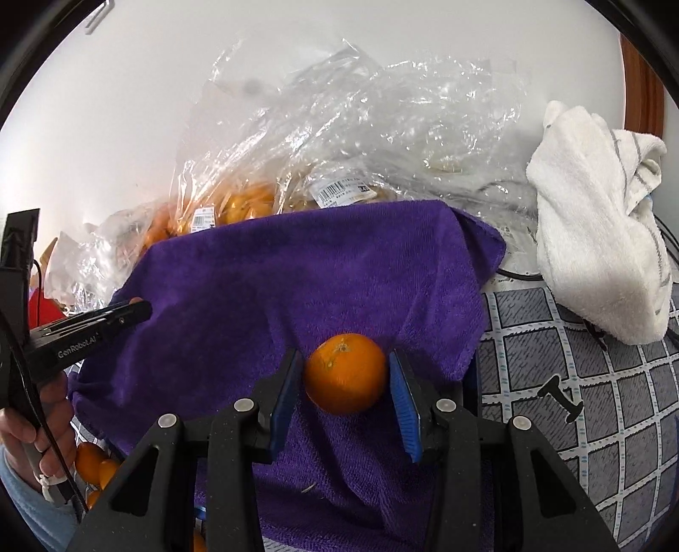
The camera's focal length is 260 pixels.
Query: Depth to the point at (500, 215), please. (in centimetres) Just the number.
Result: 19.8
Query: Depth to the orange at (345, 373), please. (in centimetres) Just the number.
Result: 10.7
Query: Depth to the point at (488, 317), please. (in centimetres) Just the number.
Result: 14.2
